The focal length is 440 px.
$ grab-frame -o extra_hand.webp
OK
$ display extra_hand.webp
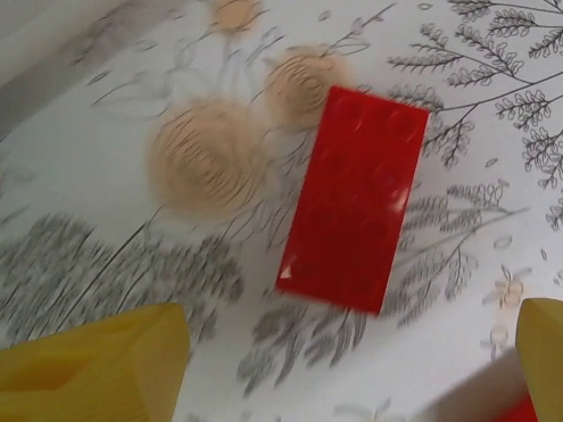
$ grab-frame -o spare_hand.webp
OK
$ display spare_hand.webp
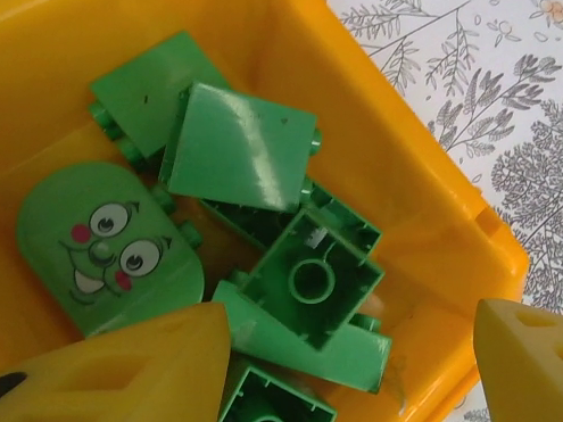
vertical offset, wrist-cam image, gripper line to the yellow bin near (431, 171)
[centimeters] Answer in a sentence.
In the eye-in-hand camera, the up/down gap between the gripper's aim and the yellow bin near (431, 171) is 1.4 cm up.

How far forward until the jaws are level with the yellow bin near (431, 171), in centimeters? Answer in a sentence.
The approach-axis offset between the TCP and the yellow bin near (431, 171) is 4.1 cm.

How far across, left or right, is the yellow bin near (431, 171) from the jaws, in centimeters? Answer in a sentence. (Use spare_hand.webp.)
Taken left-right from the claw, the yellow bin near (431, 171) is located 2.3 cm right.

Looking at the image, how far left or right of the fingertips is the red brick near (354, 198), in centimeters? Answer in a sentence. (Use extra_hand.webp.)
Measured sideways from the fingers, the position of the red brick near (354, 198) is 0.1 cm right.

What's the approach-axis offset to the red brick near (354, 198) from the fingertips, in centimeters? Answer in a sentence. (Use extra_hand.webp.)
Moving straight along its axis, the tool tip reaches the level of the red brick near (354, 198) after 4.3 cm.

